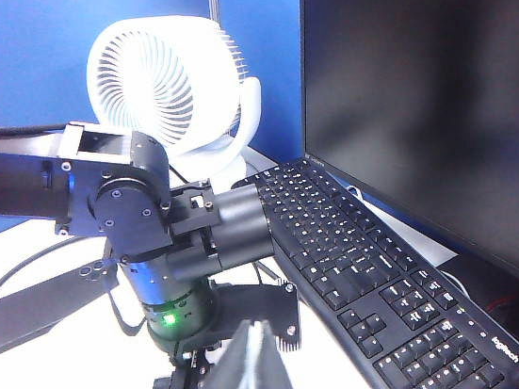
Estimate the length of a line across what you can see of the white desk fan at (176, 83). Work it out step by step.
Physical span ≈ 25.6 cm
Endpoints: (100, 34), (253, 134)
Span in pixels = √((253 - 100)² + (134 - 34)²) = 183 px
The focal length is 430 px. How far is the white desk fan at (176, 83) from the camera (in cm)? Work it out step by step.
Depth = focal length × physical span / span in pixels = 430 × 25.6 / 183 = 60.2 cm
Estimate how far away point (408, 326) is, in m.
0.453
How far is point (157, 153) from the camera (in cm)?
28.2
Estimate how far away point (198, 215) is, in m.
0.290
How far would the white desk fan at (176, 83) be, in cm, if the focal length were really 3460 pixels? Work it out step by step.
Depth = focal length × physical span / span in pixels = 3460 × 25.6 / 183 = 484.0 cm
